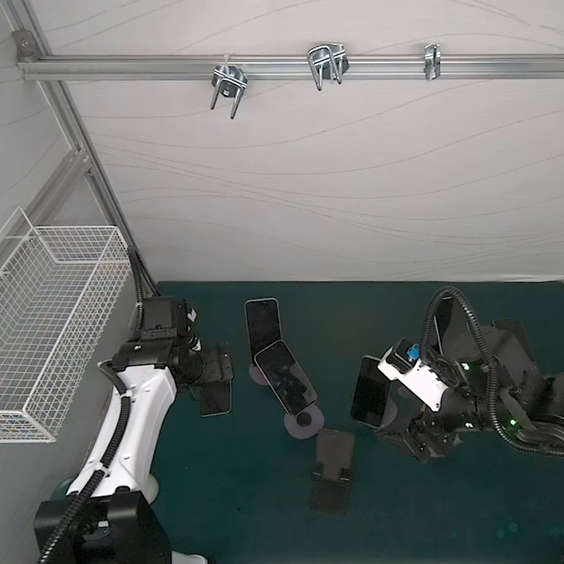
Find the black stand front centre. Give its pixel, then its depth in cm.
(332, 498), 87.1 cm
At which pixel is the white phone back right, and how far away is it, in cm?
(457, 345), 51.3 cm
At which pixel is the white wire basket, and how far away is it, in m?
(3, 358), 0.692 m
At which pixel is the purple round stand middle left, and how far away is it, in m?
(308, 423), 0.975 m
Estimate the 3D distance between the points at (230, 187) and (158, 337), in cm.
52.2
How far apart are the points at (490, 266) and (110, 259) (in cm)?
92.5
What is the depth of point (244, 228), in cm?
112.4
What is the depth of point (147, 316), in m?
0.65
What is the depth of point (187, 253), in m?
1.18
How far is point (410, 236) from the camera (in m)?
1.15
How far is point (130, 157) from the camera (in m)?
0.98
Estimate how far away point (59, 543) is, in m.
0.39
